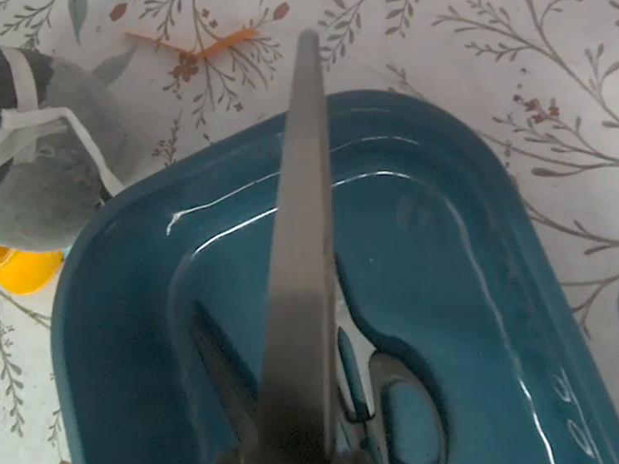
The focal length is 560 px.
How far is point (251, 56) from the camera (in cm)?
27.6
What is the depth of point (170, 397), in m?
0.245
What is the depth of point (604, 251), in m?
0.217
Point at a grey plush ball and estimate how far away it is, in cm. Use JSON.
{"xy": [17, 147], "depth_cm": 21.6}
